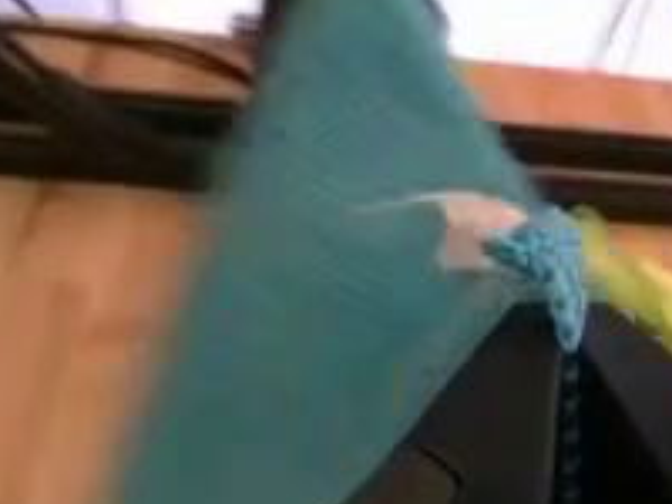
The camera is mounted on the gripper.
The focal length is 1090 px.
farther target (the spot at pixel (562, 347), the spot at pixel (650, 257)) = The spot at pixel (650, 257).
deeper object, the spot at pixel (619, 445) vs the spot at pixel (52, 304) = The spot at pixel (52, 304).
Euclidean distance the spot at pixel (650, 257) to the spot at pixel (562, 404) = 0.58 m.
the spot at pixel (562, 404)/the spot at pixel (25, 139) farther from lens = The spot at pixel (25, 139).
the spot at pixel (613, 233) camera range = 0.65 m.
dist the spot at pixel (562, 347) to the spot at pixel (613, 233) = 0.57 m.
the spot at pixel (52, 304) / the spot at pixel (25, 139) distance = 0.12 m.
